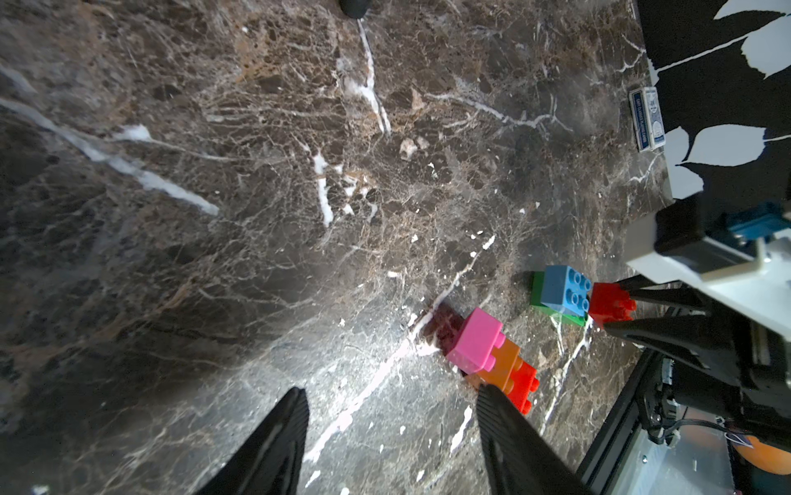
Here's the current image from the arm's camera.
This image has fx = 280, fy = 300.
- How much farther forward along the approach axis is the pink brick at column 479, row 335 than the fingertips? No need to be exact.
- About 7 centimeters.
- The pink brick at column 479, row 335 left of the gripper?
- No
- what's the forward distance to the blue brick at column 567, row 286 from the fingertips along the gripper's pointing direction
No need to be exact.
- Around 12 centimeters forward.
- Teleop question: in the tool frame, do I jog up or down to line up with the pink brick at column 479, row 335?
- To aim directly at the pink brick at column 479, row 335, the end effector must shift, in its own frame, down.
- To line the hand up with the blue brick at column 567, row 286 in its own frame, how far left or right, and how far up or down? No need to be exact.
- It's 15 centimeters right and 4 centimeters down in the gripper's frame.
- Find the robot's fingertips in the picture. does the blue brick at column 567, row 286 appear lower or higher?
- In the picture, the blue brick at column 567, row 286 appears higher than the robot's fingertips.
